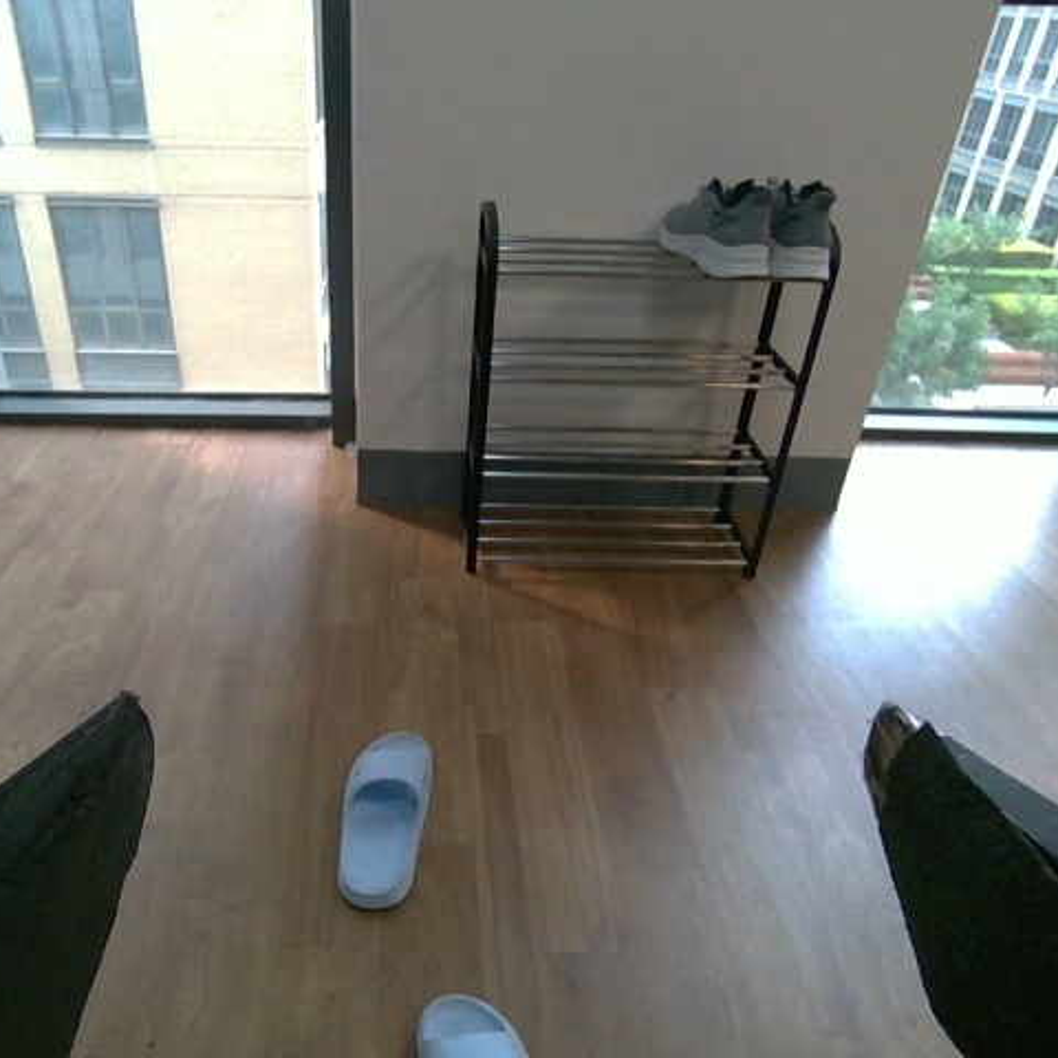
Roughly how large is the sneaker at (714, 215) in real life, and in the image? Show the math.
Physical size ≈ 13.3 cm
Endpoints: (713, 274), (716, 181)
Size in the image = √((716 - 713)² + (274 - 181)²) = 93 px
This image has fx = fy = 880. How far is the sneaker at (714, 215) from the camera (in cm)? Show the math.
Depth = focal length × physical size / size in the image = 880 × 13.3 / 93 = 125.8 cm
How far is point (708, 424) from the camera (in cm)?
149.6
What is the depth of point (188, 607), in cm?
126.2
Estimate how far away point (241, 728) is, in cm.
104.9
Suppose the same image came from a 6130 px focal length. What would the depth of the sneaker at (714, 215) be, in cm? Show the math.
Depth = focal length × physical size / size in the image = 6130 × 13.3 / 93 = 876.7 cm
